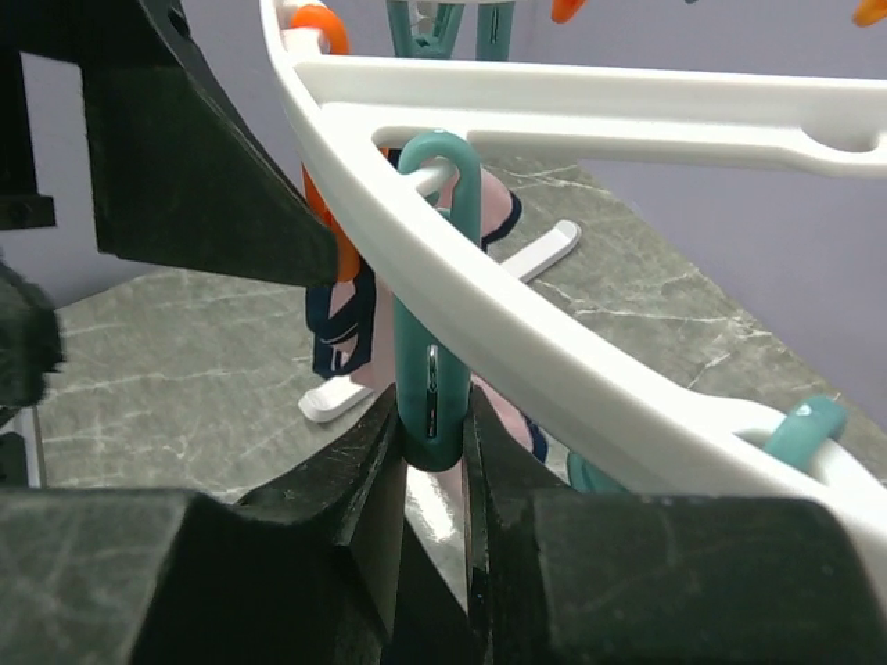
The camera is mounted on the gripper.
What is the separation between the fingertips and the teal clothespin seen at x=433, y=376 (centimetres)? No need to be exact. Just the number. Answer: 4
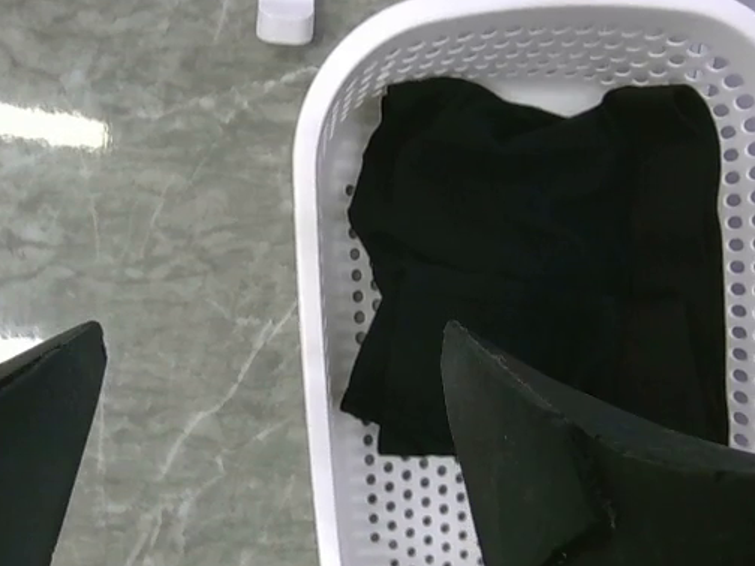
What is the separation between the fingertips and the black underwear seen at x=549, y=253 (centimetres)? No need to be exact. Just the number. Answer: 22
